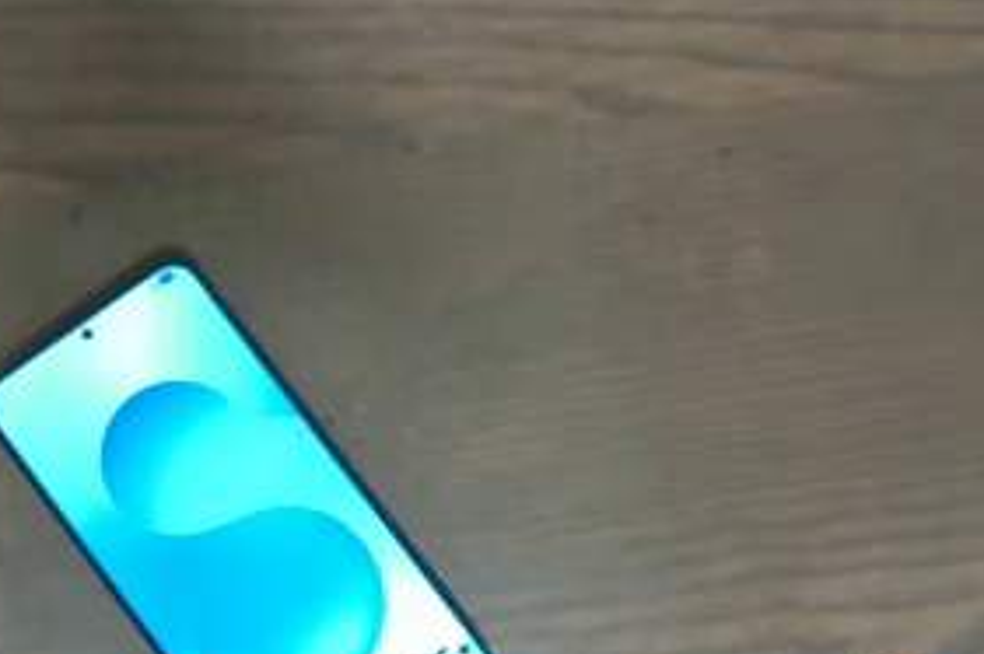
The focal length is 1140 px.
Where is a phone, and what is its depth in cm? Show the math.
Location: (295, 613)
Endpoints: (133, 619), (345, 458)
Span in pixels = sqrt((345 - 133)^2 + (619 - 458)^2) = 266 px
True span: about 7.5 cm
Depth = focal length * true span / span in pixels = 1140 * 7.5 / 266 = 32.1 cm
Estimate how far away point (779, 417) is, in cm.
36.6
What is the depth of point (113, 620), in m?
0.323
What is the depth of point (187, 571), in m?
0.321
